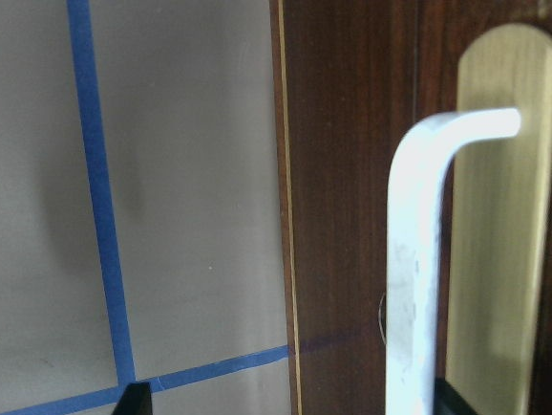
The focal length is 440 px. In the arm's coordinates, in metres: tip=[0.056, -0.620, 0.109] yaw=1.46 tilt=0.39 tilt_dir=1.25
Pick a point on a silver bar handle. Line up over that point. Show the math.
Silver bar handle: at (412, 288)
Going straight down, the gripper lands at: (198, 293)
Error right in the picture ≈ 0.016 m
Error up in the picture ≈ 0.050 m
Picture right, in the arm's axes = (cos(yaw), sin(yaw)) = (cos(1.46), sin(1.46)) = (0.111, 0.994)
Picture up, in the arm's axes = (-sin(yaw), cos(yaw)) = (-0.994, 0.111)
Move = error right · picture right + error up · picture up = 0.016 · (0.111, 0.994) + 0.050 · (-0.994, 0.111) = (-0.048, 0.021) m
Goal = tip + move = (0.056, -0.620) + (-0.048, 0.021) = (0.008, -0.599) m
Distance to move = √((-0.048)² + 0.021²) = 0.052 m
Lined up before the move (within 0.02 m)? 0.052 ≥ 0.02, so no
